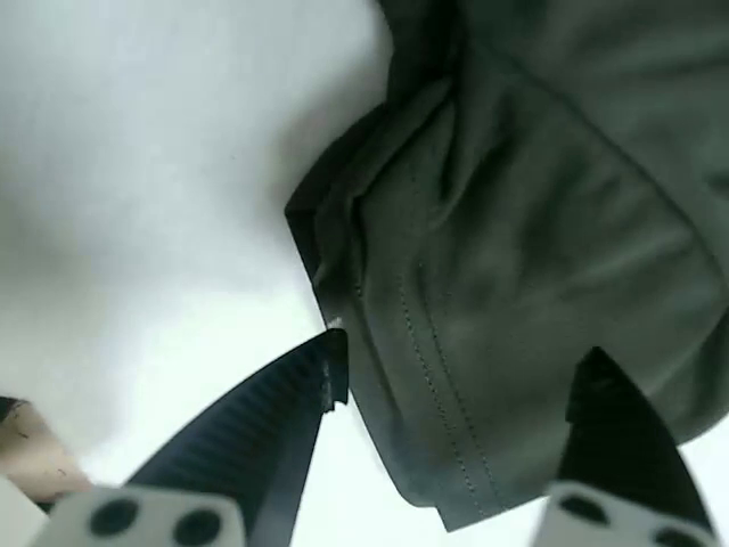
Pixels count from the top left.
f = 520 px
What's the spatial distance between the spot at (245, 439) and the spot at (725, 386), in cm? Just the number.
15.5
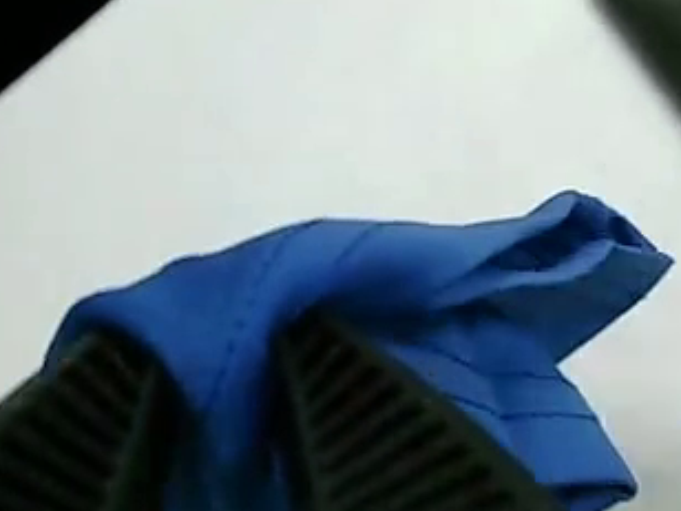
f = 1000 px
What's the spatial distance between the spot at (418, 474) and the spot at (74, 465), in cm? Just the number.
3.3
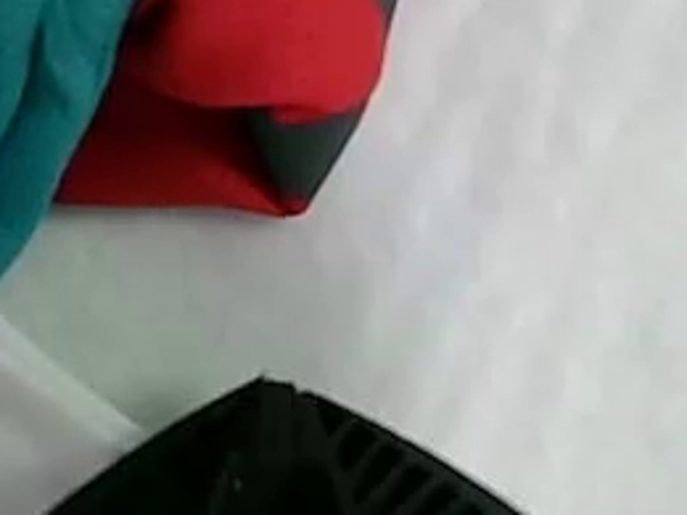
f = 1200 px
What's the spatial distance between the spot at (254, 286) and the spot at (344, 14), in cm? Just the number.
4.3
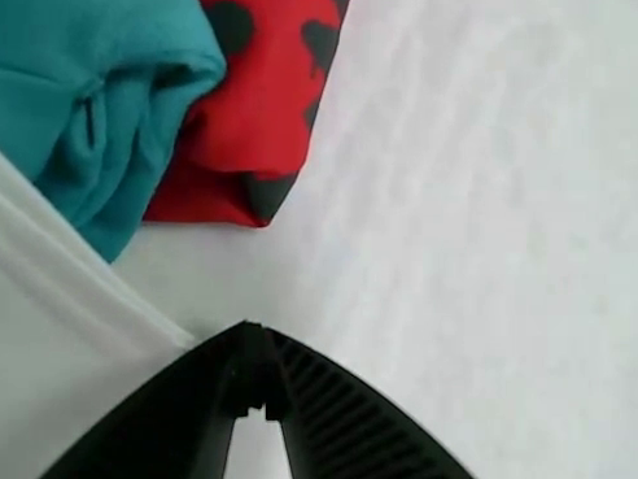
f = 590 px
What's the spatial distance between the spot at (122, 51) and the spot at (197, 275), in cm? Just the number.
6.1
